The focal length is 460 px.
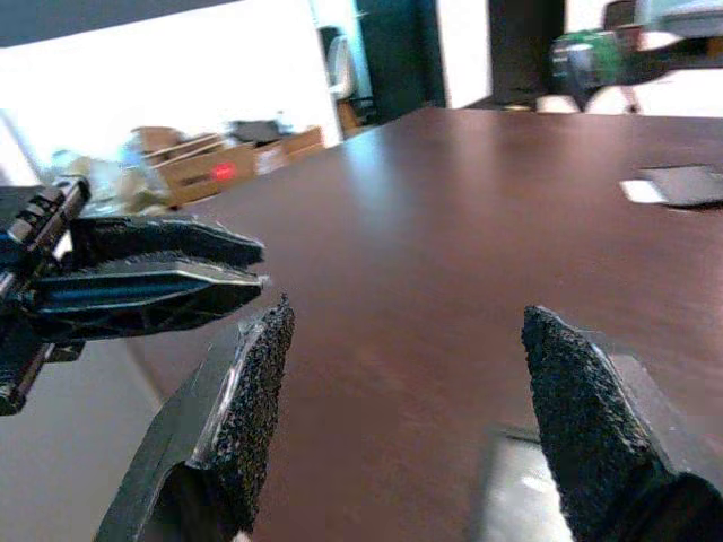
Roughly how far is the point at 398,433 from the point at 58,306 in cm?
16.3

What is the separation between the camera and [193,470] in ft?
0.214

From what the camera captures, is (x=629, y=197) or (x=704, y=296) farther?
(x=629, y=197)

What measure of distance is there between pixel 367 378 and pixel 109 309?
0.161 meters

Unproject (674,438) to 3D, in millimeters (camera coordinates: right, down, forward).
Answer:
(46, 25, 67)

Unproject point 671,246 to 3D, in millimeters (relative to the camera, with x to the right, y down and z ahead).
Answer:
(224, -15, 330)

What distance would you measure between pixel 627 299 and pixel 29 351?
31.2cm

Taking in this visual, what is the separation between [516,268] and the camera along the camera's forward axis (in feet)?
1.143

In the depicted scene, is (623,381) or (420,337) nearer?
(623,381)

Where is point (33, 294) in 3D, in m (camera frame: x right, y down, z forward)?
(-0.108, 0.009, 0.151)

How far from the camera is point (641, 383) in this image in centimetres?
7.7

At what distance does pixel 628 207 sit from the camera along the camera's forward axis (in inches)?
15.45

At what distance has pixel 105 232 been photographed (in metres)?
0.193

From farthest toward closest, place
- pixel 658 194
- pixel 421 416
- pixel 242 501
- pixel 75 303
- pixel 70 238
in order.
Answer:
pixel 658 194, pixel 421 416, pixel 70 238, pixel 75 303, pixel 242 501

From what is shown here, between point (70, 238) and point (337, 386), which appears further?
point (337, 386)

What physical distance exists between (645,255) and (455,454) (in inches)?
8.57

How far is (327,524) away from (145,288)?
12.9 centimetres

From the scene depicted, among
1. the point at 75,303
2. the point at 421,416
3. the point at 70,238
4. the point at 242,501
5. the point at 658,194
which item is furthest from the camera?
the point at 658,194

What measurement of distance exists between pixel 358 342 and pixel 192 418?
24.0 cm

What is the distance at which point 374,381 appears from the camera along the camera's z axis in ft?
0.899

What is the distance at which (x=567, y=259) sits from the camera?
1.130ft

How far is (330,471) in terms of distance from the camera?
224 millimetres

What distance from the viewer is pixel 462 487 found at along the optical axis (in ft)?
0.653
